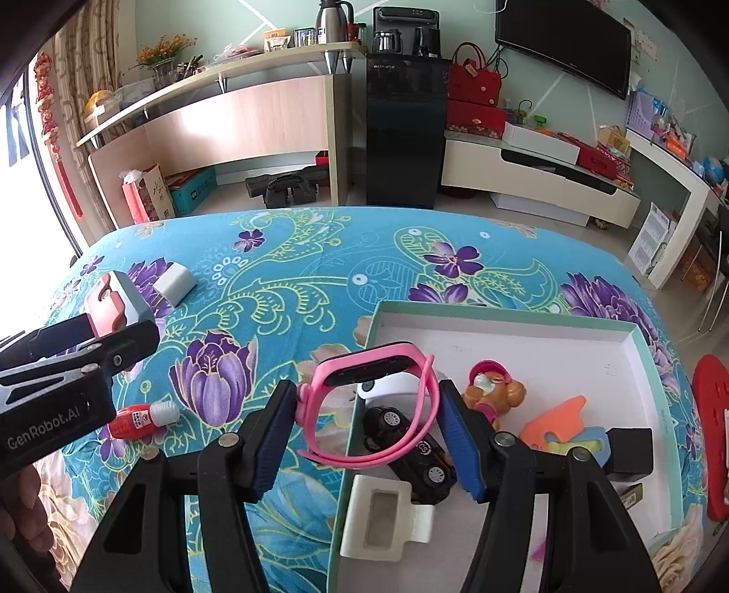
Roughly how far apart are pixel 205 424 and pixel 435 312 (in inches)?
8.25

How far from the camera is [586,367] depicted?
0.199 m

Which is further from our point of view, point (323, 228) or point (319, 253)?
point (323, 228)

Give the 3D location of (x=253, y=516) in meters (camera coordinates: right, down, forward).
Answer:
(-0.073, 0.134, 0.139)

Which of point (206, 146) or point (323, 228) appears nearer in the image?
point (323, 228)

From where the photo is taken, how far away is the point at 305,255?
0.301m

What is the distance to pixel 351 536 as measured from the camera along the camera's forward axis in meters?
0.113

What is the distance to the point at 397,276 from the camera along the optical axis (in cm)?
27.9

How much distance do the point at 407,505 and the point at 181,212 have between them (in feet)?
5.513

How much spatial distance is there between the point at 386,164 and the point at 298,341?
1.080 meters

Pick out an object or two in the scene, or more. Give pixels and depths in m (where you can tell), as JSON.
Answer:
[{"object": "white clip", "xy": [382, 516], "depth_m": 0.125}, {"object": "open white box", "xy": [501, 316], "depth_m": 0.218}, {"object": "pink watch", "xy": [377, 365], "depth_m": 0.117}, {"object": "black toy car", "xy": [414, 455]}]

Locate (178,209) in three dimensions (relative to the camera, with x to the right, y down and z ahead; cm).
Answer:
(-103.6, -58.6, 123.6)

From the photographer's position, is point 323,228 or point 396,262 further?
point 323,228

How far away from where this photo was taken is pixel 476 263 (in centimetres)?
29.0

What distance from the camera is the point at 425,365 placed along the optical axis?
0.112 meters

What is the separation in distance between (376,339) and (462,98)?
1.339 meters

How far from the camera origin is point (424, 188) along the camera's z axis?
1.137m

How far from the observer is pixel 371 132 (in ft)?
3.170
